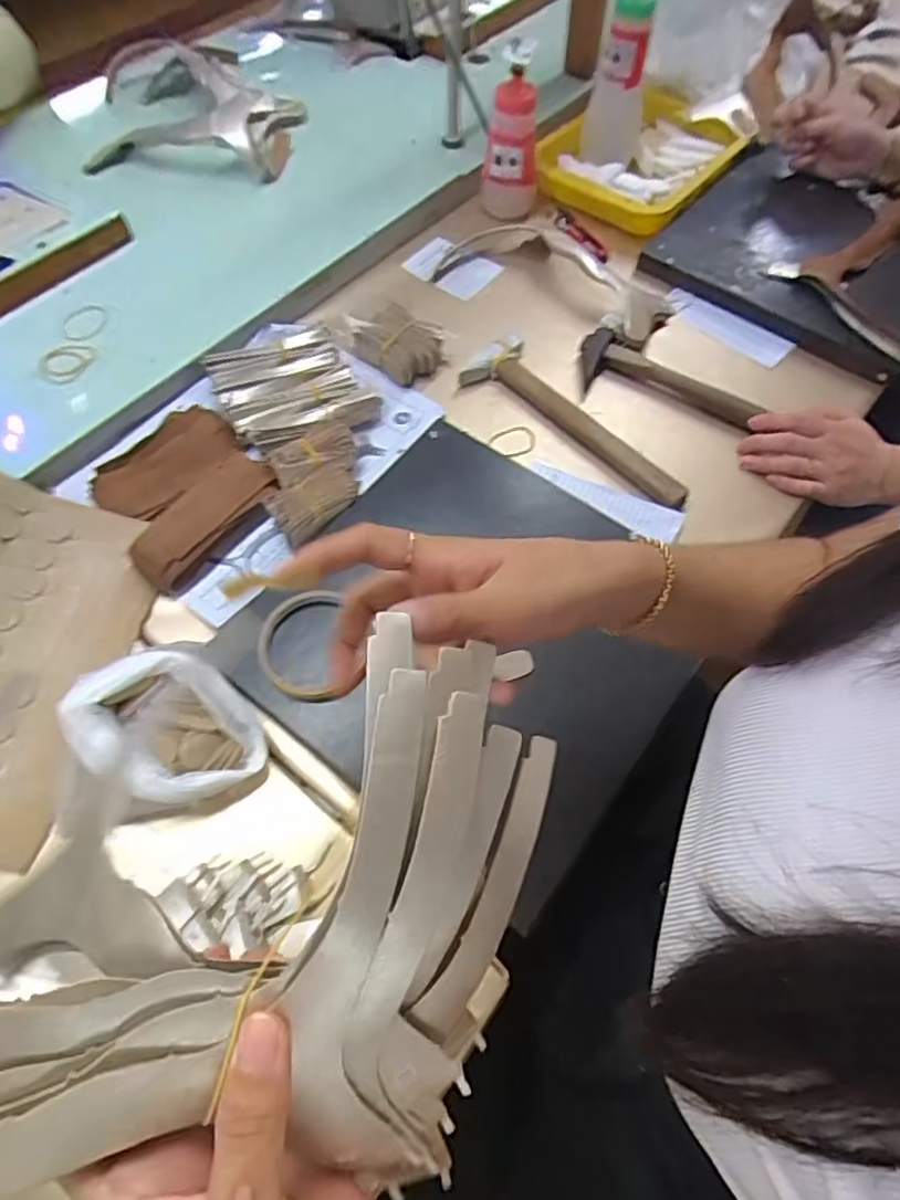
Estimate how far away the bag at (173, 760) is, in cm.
45.8
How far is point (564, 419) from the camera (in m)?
0.612
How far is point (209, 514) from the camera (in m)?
0.532
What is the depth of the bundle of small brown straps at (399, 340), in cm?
65.9
